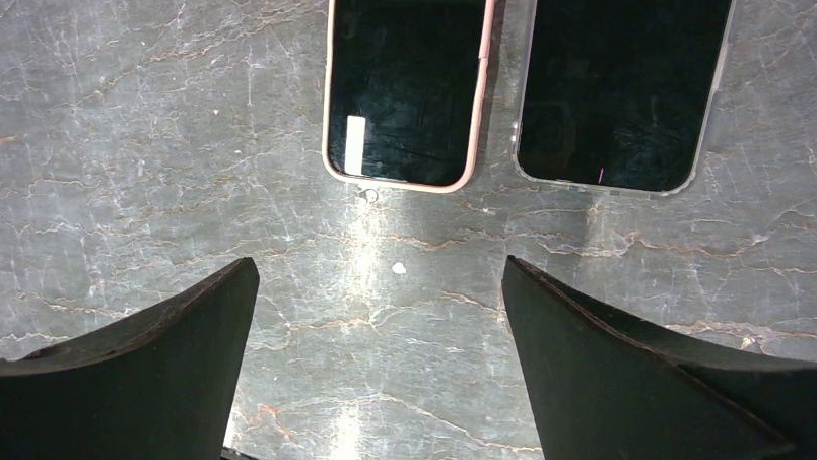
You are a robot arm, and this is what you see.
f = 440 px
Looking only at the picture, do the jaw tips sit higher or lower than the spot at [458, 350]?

higher

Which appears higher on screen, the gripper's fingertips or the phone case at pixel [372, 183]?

the phone case at pixel [372, 183]

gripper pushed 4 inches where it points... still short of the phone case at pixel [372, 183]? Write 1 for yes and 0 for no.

0

